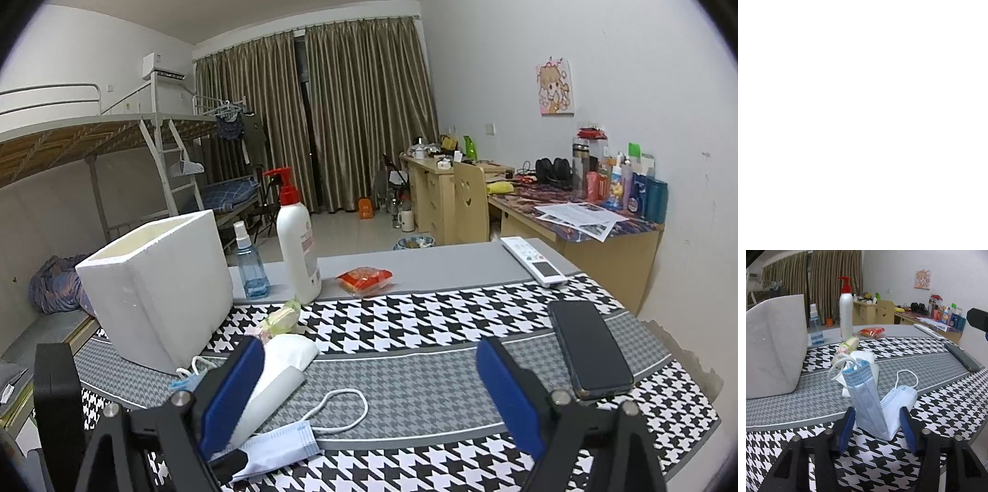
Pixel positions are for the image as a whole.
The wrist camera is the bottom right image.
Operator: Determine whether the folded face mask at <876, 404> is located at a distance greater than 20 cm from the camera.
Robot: no
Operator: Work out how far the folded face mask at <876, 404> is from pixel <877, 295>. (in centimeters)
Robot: ~273.7 cm
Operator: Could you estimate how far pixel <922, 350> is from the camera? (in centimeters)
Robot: ~31.3 cm
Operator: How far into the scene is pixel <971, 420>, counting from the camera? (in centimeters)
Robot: ~12.4 cm
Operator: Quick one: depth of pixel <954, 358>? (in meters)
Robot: ~0.296 m
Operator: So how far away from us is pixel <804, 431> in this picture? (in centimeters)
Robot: ~12.4 cm
